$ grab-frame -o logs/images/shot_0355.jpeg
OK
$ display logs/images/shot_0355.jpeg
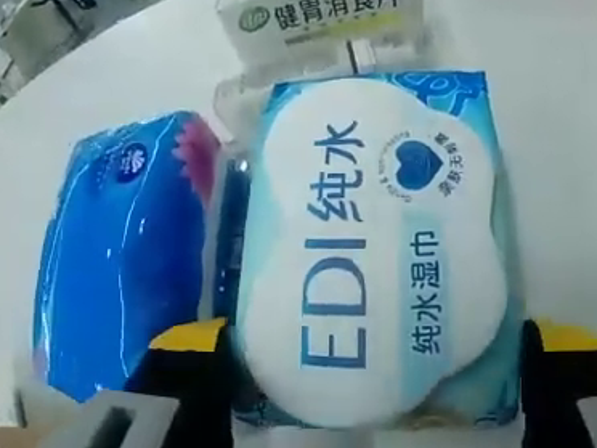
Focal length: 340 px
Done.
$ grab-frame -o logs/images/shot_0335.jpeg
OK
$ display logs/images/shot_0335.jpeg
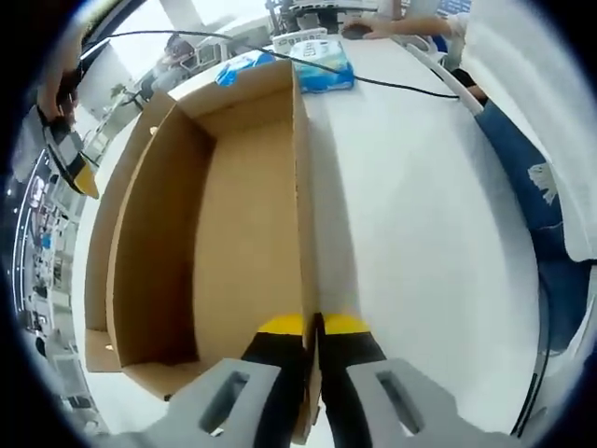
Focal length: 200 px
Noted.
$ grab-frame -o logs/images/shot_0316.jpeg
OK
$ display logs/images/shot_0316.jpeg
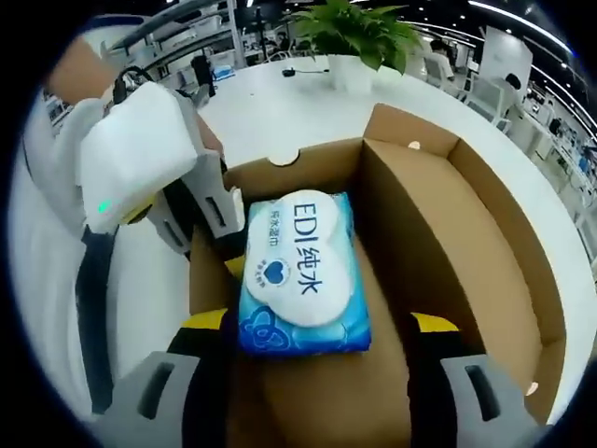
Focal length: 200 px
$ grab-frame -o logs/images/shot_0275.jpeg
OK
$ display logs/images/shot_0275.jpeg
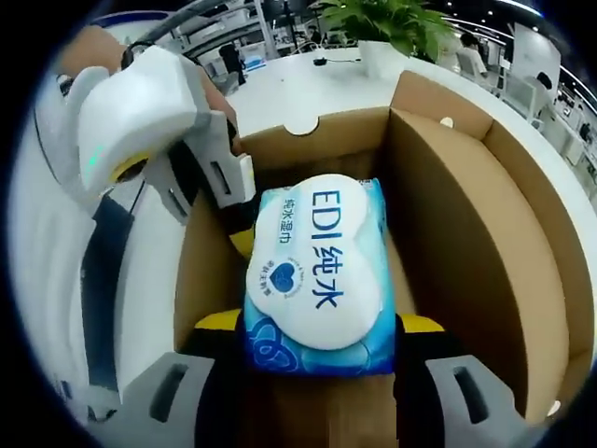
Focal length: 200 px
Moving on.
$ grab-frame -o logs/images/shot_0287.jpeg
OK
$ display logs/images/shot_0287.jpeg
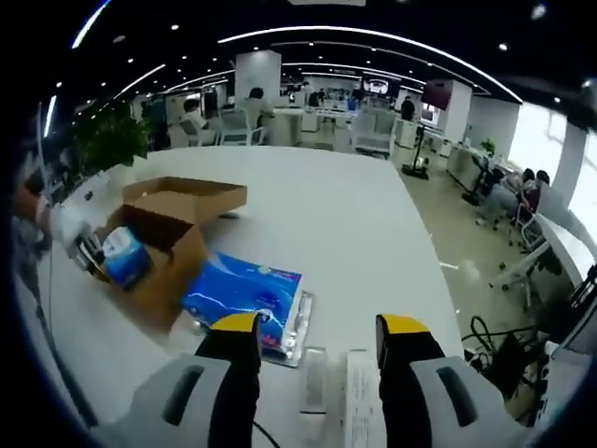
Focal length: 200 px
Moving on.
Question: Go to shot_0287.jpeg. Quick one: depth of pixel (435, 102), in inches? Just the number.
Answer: 84.4

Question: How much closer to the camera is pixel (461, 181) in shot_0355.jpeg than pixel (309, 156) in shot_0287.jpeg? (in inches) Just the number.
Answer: 28.4

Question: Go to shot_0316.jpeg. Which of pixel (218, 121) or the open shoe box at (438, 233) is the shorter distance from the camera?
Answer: open shoe box at (438, 233)

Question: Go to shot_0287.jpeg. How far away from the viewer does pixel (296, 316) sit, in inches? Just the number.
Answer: 9.6

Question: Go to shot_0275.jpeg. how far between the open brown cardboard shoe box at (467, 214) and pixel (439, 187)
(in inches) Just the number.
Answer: 1.1

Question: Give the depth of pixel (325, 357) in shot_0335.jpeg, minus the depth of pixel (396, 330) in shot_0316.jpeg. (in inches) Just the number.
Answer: -3.4

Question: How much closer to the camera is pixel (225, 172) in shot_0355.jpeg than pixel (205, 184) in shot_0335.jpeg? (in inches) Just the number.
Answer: 1.9

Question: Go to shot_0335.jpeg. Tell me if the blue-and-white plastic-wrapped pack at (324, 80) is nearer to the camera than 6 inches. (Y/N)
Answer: N

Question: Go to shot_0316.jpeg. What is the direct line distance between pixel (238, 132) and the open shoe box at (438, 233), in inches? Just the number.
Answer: 16.4

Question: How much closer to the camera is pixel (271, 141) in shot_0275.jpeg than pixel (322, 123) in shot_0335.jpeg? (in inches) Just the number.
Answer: 2.8

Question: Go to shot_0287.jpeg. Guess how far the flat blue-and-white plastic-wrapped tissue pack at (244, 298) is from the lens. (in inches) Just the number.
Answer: 7.9

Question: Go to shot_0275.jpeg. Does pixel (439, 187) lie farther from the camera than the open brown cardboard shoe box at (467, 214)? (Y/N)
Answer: Y

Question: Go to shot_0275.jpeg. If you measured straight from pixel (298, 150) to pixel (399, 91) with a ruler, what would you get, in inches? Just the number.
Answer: 4.1

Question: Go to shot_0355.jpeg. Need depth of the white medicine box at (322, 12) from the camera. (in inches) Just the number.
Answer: 6.3

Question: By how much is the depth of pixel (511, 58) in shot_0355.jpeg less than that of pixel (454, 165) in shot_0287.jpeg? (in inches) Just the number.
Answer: 114.5

